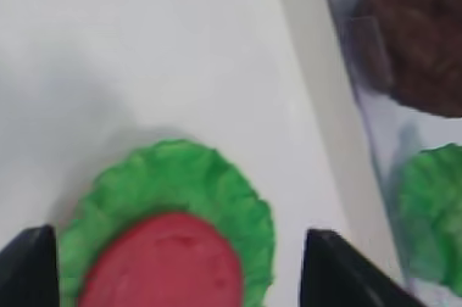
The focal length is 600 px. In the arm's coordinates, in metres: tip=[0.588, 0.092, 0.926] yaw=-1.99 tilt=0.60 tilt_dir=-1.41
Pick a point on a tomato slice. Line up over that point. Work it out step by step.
Tomato slice: pixel (161, 306)
Spot straight below the gripper: (3, 166)
Gap right in the image ~ 0.060 m
Gap up in the image ~ -0.061 m
Image right, in the arm's axes = (cos(yaw), sin(yaw)) = (cos(-1.99), sin(-1.99)) = (-0.407, -0.913)
Image up, in the arm's axes = (-sin(yaw), cos(yaw)) = (0.913, -0.407)
Move = gap right * image right + gap up * image up = 0.060 * (-0.407, -0.913) + (-0.061) * (0.913, -0.407) = (-0.080, -0.030) m
New position = tip + move = (0.588, 0.092) + (-0.080, -0.030) = (0.508, 0.062) m
Distance to move = sqrt((-0.080)**2 + (-0.030)**2) = 0.085 m
Lined up before moving (within 0.02 m)? 0.085 >= 0.02, so no
